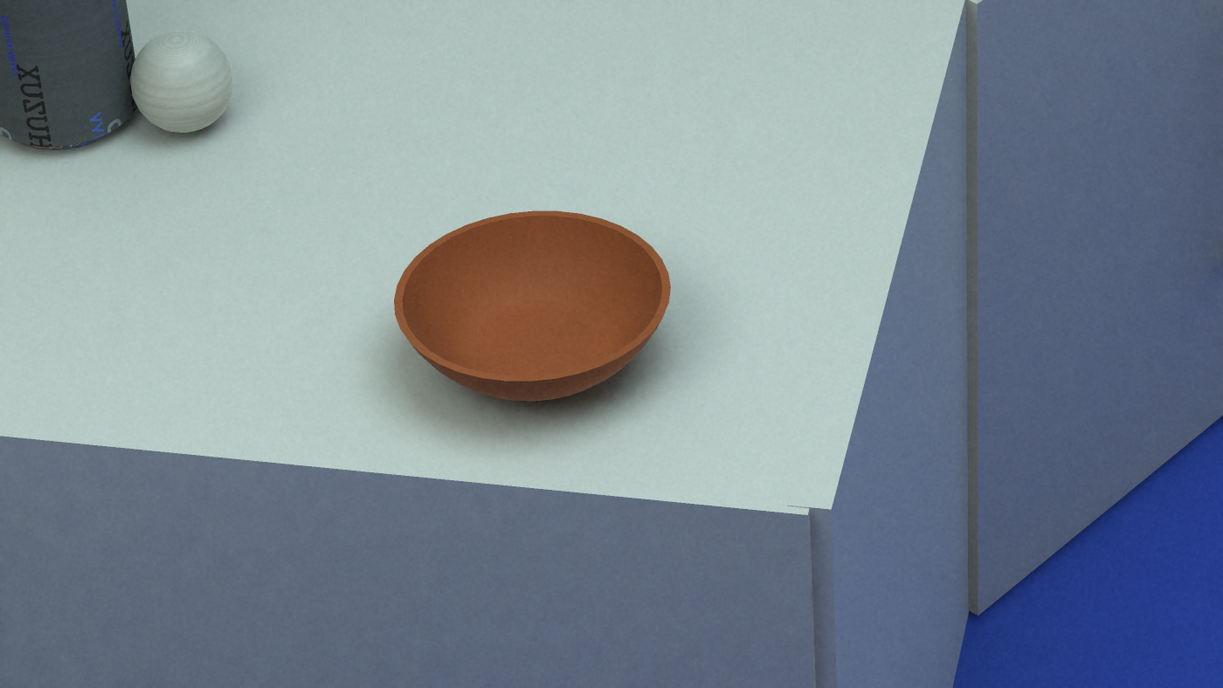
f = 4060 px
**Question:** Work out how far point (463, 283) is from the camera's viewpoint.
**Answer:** 1.48 m

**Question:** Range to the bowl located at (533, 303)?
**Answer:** 1.48 m

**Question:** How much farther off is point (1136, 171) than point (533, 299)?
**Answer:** 0.29 m

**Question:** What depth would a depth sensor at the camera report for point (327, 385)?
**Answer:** 1.46 m

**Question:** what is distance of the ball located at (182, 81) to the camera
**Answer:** 1.56 m

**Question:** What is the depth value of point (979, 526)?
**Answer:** 1.80 m

